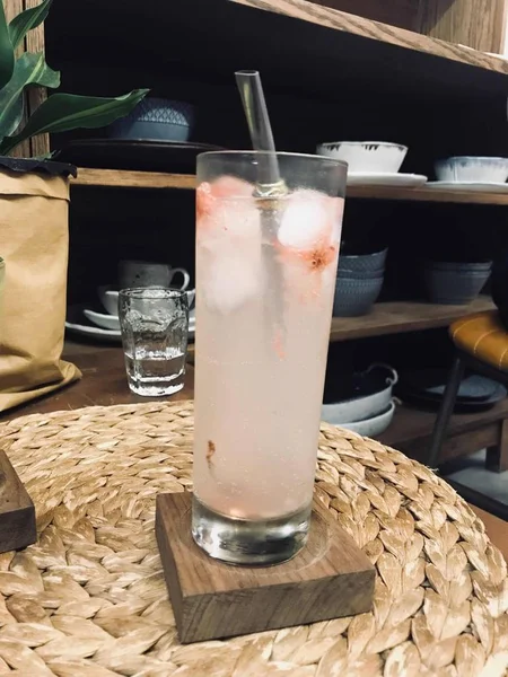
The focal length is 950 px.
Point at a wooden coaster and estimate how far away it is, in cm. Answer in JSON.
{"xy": [260, 587], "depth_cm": 43.4}
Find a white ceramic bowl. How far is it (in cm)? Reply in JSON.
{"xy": [113, 298], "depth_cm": 83.1}
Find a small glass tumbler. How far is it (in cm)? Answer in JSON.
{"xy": [154, 339], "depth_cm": 67.7}
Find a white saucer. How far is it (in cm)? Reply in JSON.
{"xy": [101, 333], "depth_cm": 80.0}
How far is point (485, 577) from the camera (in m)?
0.47
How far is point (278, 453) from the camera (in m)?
0.45
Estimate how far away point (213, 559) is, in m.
0.45
